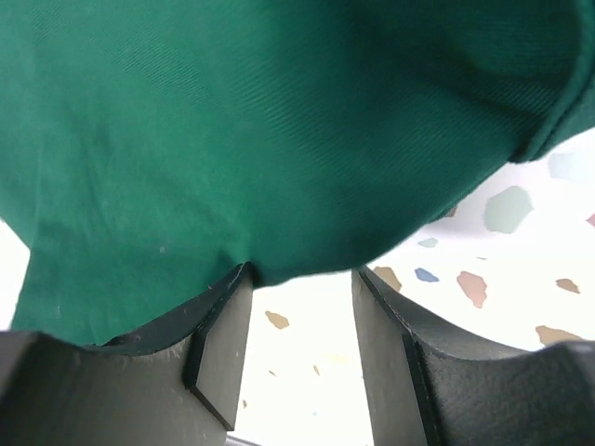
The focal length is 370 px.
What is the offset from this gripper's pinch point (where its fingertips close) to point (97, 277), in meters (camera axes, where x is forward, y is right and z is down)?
(0.000, -0.084, 0.002)

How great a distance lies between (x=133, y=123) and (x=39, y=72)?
43 millimetres

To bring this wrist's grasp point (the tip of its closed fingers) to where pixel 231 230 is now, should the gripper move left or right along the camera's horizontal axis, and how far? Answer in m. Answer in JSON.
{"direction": "left", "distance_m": 0.027}

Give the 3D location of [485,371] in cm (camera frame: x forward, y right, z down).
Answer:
(4.5, 2.2, 1.8)

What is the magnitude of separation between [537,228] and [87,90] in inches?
7.05

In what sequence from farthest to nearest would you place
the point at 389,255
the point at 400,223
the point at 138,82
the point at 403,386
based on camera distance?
the point at 389,255, the point at 138,82, the point at 400,223, the point at 403,386

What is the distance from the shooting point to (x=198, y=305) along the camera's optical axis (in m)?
0.099

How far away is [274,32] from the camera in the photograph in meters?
0.092

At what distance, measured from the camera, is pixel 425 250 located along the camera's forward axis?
0.551 feet

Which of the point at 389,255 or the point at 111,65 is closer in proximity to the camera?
the point at 111,65

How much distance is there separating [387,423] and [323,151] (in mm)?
72

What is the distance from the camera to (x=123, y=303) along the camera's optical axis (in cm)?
15.0

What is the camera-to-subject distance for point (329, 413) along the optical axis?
0.850 feet

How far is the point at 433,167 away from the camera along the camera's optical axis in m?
0.092

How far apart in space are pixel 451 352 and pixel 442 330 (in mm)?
21

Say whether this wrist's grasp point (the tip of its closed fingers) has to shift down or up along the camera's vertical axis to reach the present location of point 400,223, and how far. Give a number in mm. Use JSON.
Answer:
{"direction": "up", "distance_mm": 19}

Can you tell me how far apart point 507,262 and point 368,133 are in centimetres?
9.7

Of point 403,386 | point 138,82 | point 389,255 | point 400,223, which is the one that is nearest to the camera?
point 403,386

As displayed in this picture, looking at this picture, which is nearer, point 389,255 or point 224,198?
point 224,198

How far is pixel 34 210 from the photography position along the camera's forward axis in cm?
15.8

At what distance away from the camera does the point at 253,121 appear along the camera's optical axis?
10.9cm

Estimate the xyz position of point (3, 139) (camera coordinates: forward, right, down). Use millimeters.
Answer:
(158, -132, -39)

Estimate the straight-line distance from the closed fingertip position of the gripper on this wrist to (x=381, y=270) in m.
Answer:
0.053

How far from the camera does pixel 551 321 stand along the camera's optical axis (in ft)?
0.509

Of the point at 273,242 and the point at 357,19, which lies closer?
the point at 357,19

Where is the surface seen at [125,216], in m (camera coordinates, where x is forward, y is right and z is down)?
(0.147, -0.072, -0.005)

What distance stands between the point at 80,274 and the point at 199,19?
111mm
